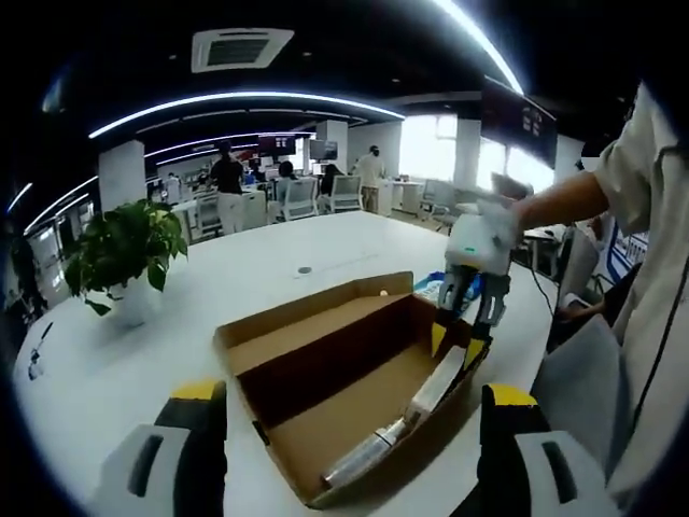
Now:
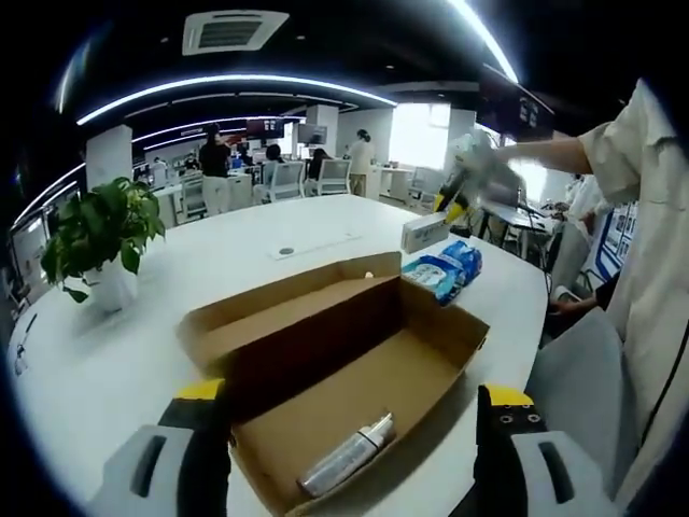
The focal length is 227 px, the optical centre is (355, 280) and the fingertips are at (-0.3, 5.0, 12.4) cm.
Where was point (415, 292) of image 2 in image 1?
[426, 308]
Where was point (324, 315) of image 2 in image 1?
[344, 330]
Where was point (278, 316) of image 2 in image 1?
[302, 331]
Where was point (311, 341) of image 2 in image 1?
[333, 354]
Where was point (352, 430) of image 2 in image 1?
[369, 431]
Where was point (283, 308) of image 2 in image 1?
[306, 324]
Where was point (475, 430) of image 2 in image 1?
[479, 430]
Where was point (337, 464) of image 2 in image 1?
[356, 461]
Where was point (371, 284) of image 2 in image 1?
[386, 302]
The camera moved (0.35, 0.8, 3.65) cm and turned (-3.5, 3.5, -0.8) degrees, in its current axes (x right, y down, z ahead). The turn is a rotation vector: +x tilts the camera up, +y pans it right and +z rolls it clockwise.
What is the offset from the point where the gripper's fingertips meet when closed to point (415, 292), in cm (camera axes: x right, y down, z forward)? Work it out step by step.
Same point in image 1: (426, 308)
Lens distortion: small
With the camera's turn undone = (426, 308) rotated by (3.5, -3.5, 0.8) degrees = (410, 295)
Parallax in x = 410 - 415 = -5 px, too small to triangulate
Depth: about 31.9 cm
Right of the camera: about 8.6 cm
Down from the camera: about 1.8 cm
Offset = (right, down, depth) - fingertips = (8.6, 1.8, 31.9) - (-0.3, 5.0, 12.4) = (8.9, -3.2, 19.5) cm
If I closed now, would that point be between the fingertips? no
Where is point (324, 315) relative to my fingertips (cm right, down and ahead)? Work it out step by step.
Same point in image 1: (344, 330)
Lens distortion: small
With the camera's turn undone = (344, 330) rotated by (3.5, -3.5, 0.8) degrees = (330, 316)
Parallax in x = 330 - 324 = 6 px, too small to triangulate
Depth: about 25.5 cm
Right of the camera = (x - centre x) * depth / focal length = (324 - 355) * 25.5 / 227 = -3.5 cm
Down from the camera = (y - centre y) * depth / focal length = (315 - 280) * 25.5 / 227 = 3.9 cm
Offset = (right, down, depth) - fingertips = (-3.5, 3.9, 25.5) - (-0.3, 5.0, 12.4) = (-3.2, -1.1, 13.1) cm
If I closed now, would that point be between the fingertips? no
